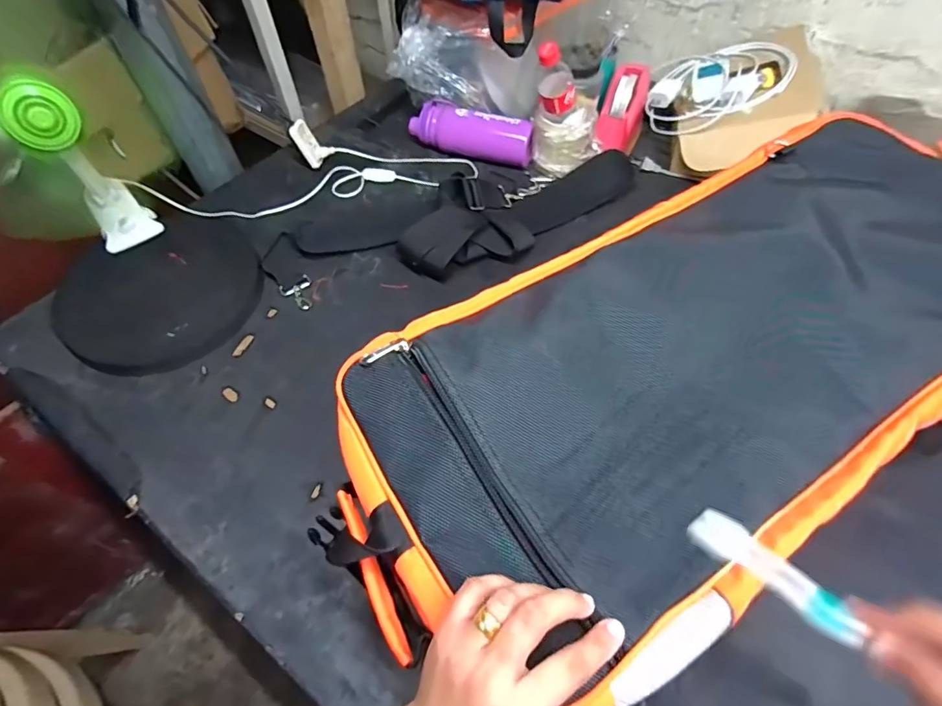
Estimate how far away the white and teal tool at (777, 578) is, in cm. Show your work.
Edge pixels: (696, 518), (866, 639)
Actual span across the view ≈ 13.3 cm
Apparent span = √((866 − 696)² + (639 − 518)²) = 209 px
Focal length ≈ 470 px
Depth = focal length × actual span / apparent span = 470 × 13.3 / 209 = 29.9 cm
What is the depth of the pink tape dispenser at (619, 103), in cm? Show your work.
Edge pixels: (635, 63), (610, 150)
Actual span across the view ≈ 16.4 cm
Apparent span = √((635 − 610)² + (150 − 63)²) = 91 px
Depth = focal length × actual span / apparent span = 470 × 16.4 / 91 = 84.7 cm
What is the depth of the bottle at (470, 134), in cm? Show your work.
Edge pixels: (410, 119), (531, 147)
Actual span across the view ≈ 23.4 cm
Apparent span = √((531 − 410)² + (147 − 119)²) = 124 px
Depth = focal length × actual span / apparent span = 470 × 23.4 / 124 = 88.7 cm
